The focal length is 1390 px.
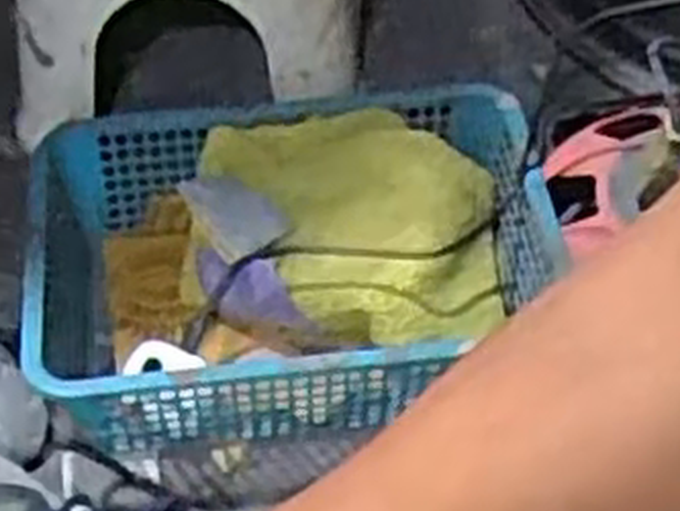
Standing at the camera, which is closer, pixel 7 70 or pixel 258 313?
pixel 258 313

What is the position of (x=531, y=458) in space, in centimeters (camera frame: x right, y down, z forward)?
(7.1, 7.5, 51.6)

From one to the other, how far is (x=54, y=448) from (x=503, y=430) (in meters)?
0.335

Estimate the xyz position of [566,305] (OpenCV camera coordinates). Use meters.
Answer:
(0.085, 0.019, 0.529)

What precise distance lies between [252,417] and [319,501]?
0.677ft

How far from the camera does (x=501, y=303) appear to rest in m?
0.803

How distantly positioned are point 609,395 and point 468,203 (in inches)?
12.41

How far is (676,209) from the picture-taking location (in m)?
0.508

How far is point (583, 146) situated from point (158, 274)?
0.860 ft

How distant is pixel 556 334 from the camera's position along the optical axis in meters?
0.523

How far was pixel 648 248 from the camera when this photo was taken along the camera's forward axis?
506 millimetres

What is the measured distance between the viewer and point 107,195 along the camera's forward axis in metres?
0.842

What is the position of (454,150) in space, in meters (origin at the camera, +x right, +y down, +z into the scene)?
(0.067, -0.062, 0.833)

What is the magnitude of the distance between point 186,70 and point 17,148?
128 millimetres

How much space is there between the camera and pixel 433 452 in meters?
0.538

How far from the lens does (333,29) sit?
2.900ft

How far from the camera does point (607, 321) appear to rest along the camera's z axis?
50.6 cm

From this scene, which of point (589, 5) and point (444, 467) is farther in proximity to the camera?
point (589, 5)

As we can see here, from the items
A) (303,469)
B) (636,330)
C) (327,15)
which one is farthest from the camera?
(327,15)

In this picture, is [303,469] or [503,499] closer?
[503,499]

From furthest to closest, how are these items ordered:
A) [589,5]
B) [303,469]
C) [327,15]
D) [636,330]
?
[589,5]
[327,15]
[303,469]
[636,330]

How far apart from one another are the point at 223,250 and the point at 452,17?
0.352 meters

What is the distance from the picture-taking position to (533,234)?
0.802 m
